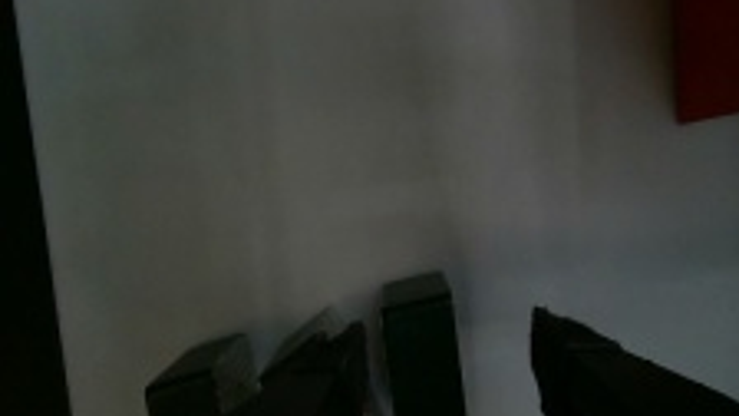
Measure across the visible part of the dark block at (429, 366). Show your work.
Real span ≈ 1.9 cm
Opposite edges: (391, 372), (456, 363)
Span in pixels = √((456 − 391)² + (372 − 363)²) = 66 px
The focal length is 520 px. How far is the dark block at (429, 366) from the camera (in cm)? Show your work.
Depth = focal length × real span ÷ span in pixels = 520 × 1.9 ÷ 66 = 15.0 cm
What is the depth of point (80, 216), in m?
0.17
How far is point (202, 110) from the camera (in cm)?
16.8
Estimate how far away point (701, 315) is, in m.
0.19
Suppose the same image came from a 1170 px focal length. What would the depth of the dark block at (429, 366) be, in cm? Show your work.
Depth = focal length × real span ÷ span in pixels = 1170 × 1.9 ÷ 66 = 33.7 cm
